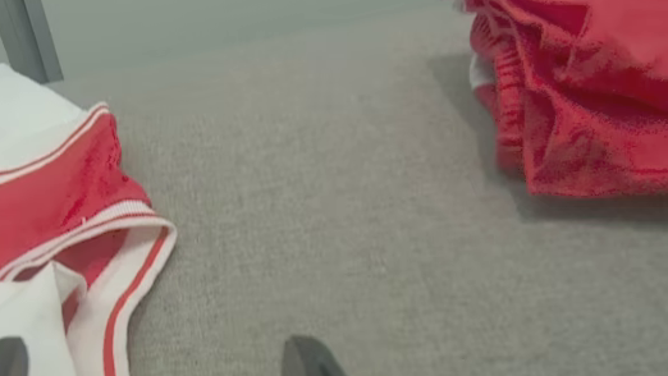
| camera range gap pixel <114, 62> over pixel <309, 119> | 39.7 cm. |
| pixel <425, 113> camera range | 30.3 cm. |
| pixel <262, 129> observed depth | 29.9 cm. |
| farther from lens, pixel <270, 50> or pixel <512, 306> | Pixel <270, 50>. |
